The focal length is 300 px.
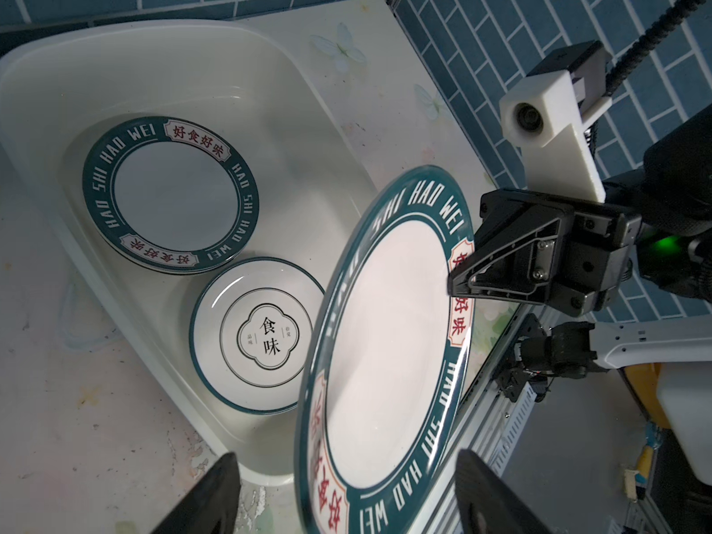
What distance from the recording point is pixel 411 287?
16.5 centimetres

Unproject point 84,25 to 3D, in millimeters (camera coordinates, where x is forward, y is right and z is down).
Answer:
(383, -335, -278)

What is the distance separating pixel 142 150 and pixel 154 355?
236 millimetres

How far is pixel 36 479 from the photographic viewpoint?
25.2cm

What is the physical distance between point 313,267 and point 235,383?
0.603ft

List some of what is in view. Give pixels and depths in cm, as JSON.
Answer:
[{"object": "ringed plate", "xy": [260, 337], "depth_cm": 36.8}]

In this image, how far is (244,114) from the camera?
44.5 centimetres

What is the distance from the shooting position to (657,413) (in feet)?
2.626

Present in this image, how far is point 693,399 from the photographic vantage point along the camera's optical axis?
0.662 metres

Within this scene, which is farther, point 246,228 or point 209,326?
point 246,228

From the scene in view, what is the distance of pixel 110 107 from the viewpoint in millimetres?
346

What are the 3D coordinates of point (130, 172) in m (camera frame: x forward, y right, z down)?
(0.342, -0.258, -0.100)

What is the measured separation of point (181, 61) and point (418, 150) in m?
0.434

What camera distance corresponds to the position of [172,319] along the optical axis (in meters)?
0.334

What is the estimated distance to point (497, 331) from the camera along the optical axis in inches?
24.57

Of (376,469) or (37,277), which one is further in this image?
(37,277)

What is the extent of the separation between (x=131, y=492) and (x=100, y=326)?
163 mm

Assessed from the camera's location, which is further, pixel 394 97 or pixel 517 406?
pixel 394 97
